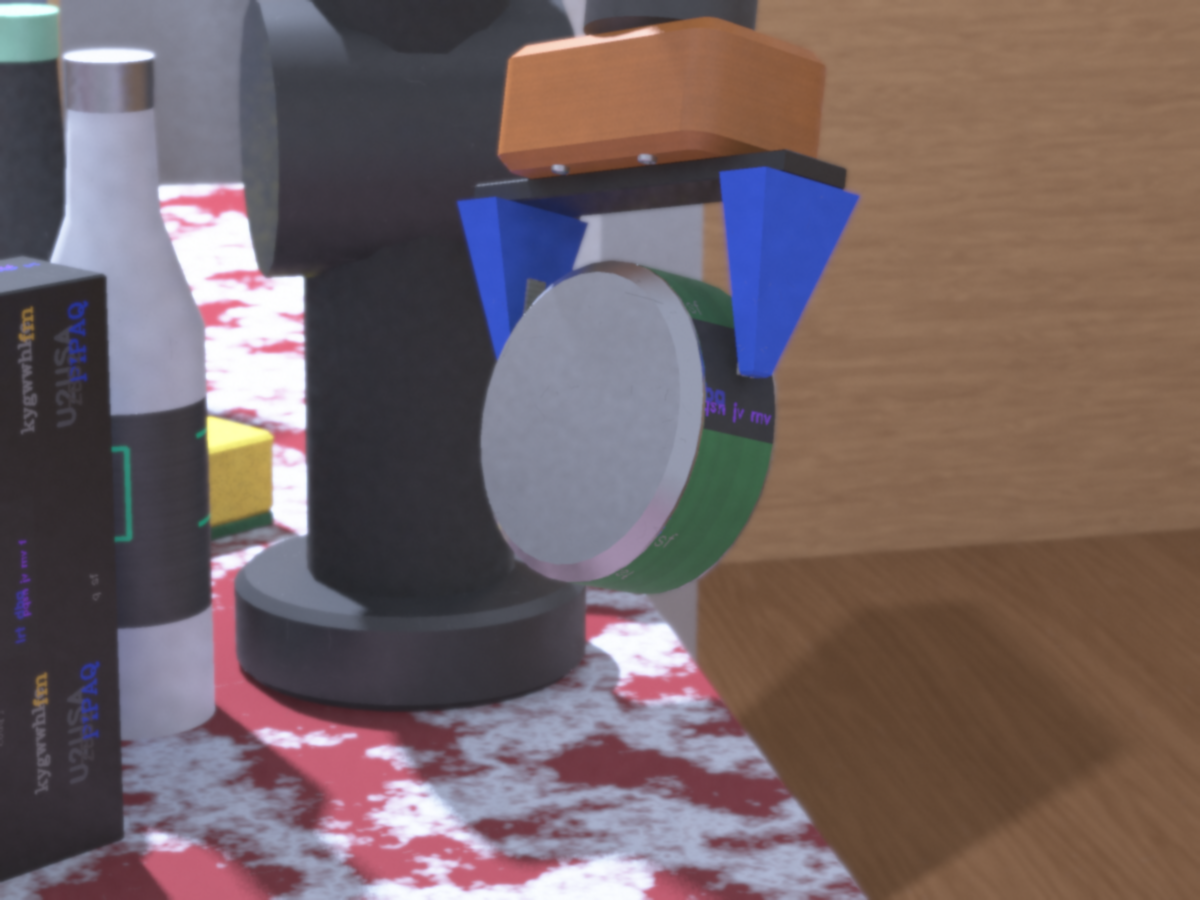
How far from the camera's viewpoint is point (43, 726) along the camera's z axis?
0.98 m

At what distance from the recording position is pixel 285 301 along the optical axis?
5.917 ft

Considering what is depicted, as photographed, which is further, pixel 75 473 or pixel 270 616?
pixel 270 616

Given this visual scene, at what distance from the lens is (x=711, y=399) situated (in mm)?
808

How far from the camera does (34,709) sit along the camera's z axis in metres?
0.98

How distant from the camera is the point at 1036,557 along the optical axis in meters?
4.38

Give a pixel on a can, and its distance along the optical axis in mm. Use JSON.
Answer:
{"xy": [626, 430], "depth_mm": 820}

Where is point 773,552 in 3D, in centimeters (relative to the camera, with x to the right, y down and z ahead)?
(23.5, 13.9, 436.3)

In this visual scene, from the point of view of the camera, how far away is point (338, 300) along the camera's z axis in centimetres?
112.7

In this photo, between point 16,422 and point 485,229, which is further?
point 16,422

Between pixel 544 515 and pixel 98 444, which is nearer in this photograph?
pixel 544 515

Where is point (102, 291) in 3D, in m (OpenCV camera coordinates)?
(-0.150, -0.048, 0.967)

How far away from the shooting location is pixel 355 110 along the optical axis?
1.09 m

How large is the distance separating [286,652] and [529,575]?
96 mm

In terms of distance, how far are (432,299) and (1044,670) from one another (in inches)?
113.24

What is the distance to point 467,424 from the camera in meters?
1.14

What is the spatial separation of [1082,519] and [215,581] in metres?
3.30

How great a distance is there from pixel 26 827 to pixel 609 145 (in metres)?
0.30
